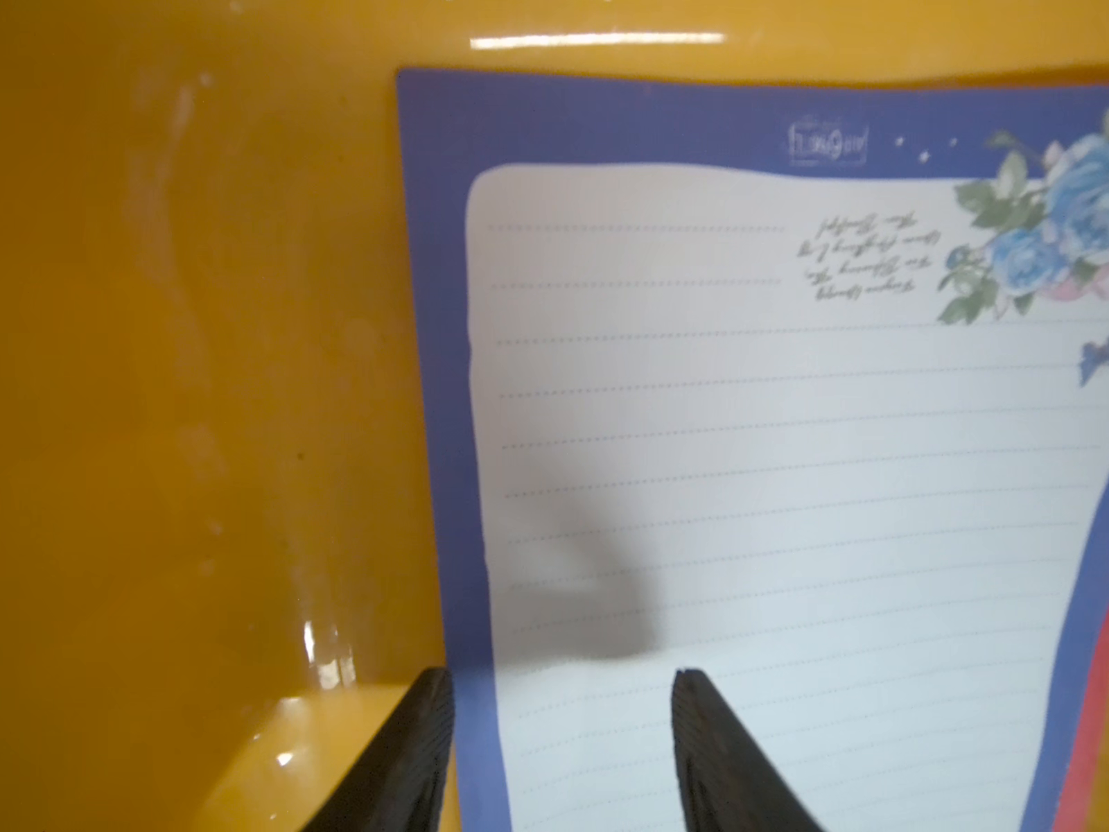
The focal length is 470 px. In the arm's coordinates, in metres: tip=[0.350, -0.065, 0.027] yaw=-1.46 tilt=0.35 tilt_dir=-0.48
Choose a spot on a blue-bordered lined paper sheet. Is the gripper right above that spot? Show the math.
Blue-bordered lined paper sheet: pixel (803, 327)
Spot straight below the gripper: (551, 661)
Error right in the picture ~ 0.050 m
Error up in the picture ~ 0.068 m
Picture right, in the arm's axes = (cos(yaw), sin(yaw)) = (cos(-1.46), sin(-1.46)) = (0.111, -0.994)
Picture up, in the arm's axes = (-sin(yaw), cos(yaw)) = (0.994, 0.111)
Move = error right * picture right + error up * picture up = 0.050 * (0.111, -0.994) + 0.068 * (0.994, 0.111) = (0.073, -0.042) m
Target = tip + move = (0.350, -0.065) + (0.073, -0.042) = (0.423, -0.107) m
Length of the move = sqrt(0.073**2 + (-0.042)**2) = 0.084 m
Lined up (within 0.02 m)? 0.084 >= 0.02, so no
